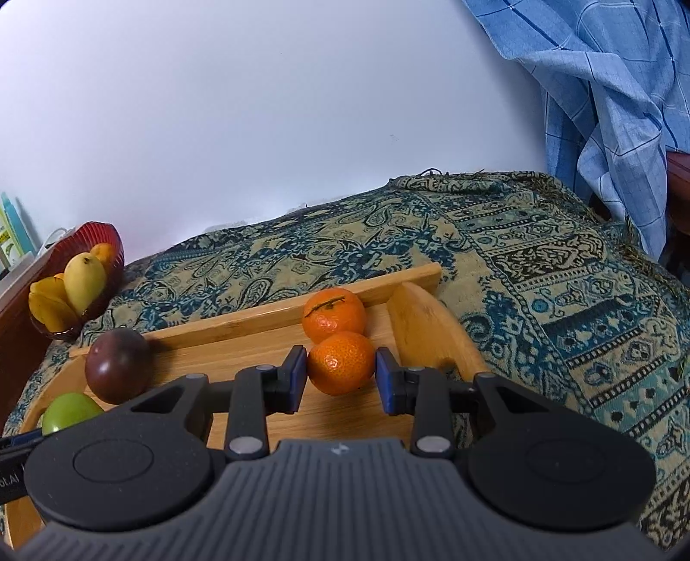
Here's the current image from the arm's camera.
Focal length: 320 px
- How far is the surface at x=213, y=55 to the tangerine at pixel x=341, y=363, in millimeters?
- approximately 525 mm
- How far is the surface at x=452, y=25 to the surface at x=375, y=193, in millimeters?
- approximately 328 mm
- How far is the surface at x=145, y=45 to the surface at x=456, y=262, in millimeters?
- approximately 599 mm
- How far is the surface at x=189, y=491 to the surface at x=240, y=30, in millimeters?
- approximately 567 mm
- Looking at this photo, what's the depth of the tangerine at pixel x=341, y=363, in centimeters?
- approximately 13.5 cm
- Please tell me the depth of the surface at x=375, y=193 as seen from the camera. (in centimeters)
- approximately 46.4 cm
